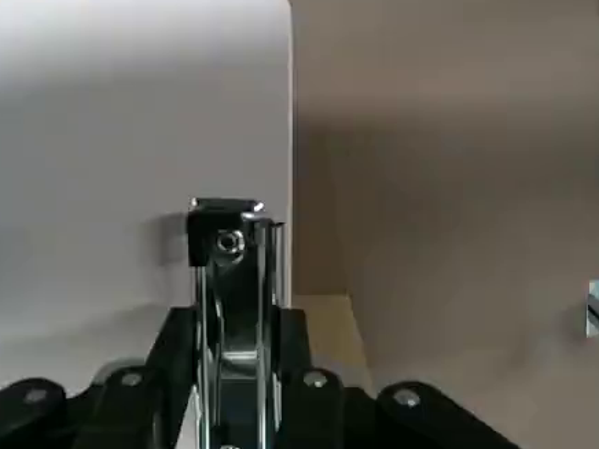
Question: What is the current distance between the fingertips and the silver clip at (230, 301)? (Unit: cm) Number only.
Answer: 1.8

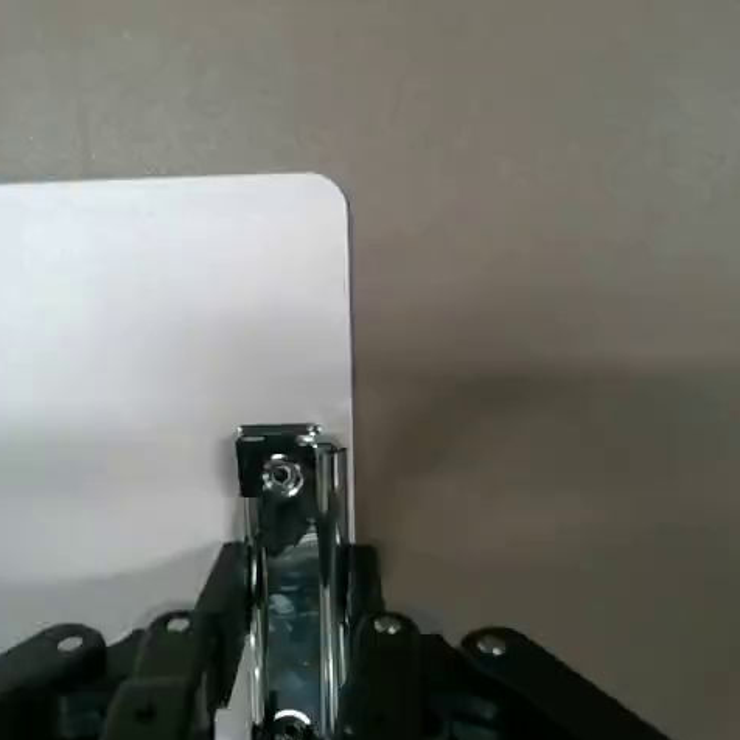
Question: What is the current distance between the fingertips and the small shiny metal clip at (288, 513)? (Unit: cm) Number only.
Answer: 2.2

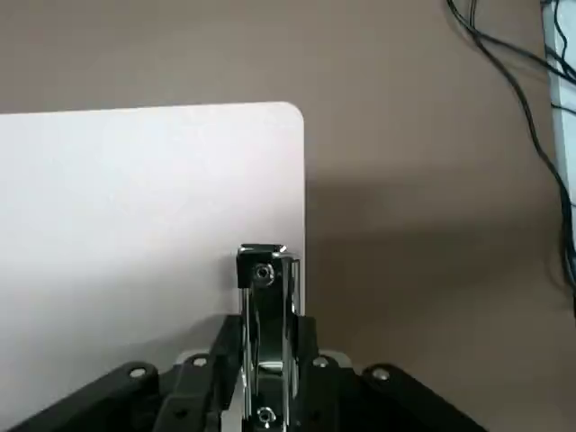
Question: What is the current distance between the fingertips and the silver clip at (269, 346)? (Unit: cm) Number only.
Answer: 1.3

